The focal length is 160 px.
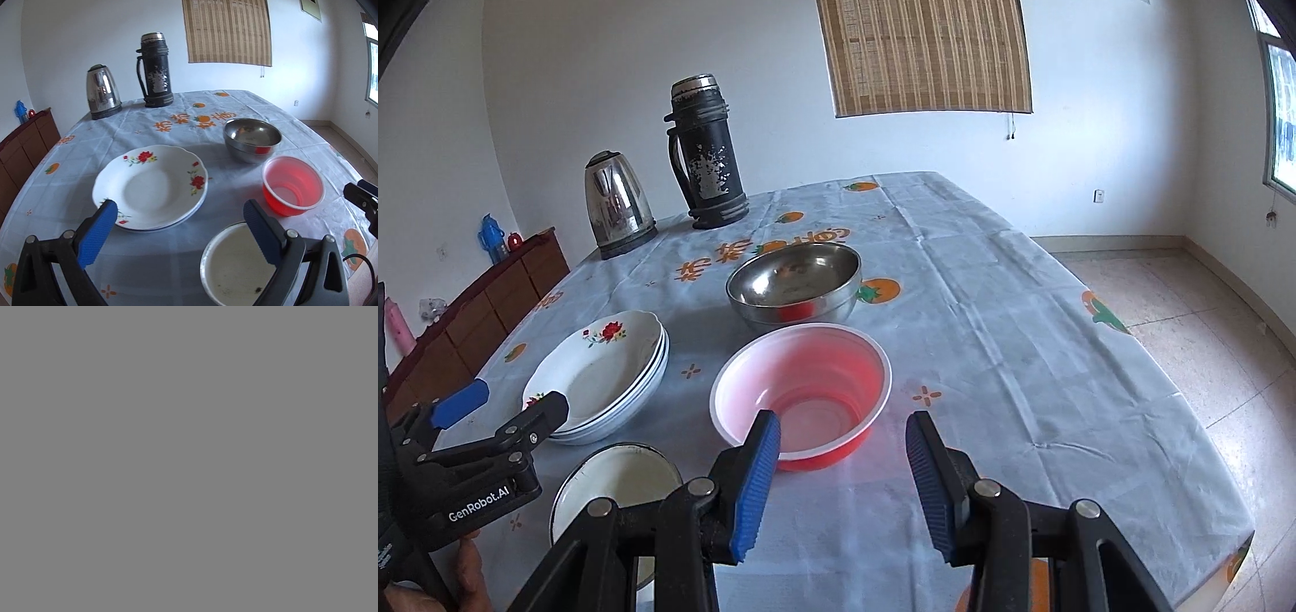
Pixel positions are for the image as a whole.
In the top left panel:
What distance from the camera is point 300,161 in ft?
0.742

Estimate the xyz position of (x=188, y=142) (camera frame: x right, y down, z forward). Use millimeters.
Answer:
(-2, -25, 388)

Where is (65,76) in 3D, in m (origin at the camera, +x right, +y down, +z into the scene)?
(-1.659, -1.082, 1.448)

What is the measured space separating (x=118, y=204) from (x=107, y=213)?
0.448 feet

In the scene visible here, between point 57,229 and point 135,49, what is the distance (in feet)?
6.332

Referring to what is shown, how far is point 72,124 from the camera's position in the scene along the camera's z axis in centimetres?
187.1

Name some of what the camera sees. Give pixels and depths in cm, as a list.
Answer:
- steel bowl (252, 139): 32.4 cm
- thermos (156, 72): 56.2 cm
- white enamel bowl (235, 265): 14.8 cm
- table (158, 263): 15.7 cm

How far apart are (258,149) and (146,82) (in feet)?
1.789

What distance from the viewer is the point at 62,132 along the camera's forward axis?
6.256ft

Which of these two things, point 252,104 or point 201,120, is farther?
point 252,104

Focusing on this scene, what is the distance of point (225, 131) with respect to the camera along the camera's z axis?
0.973 feet

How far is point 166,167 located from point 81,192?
0.607 ft

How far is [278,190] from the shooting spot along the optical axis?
0.241 metres

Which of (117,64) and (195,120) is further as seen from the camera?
(117,64)

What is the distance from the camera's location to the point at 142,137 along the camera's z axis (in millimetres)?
427

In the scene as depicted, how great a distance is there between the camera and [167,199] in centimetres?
22.4

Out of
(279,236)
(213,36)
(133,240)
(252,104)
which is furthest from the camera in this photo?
(213,36)

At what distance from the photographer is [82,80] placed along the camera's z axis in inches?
61.24
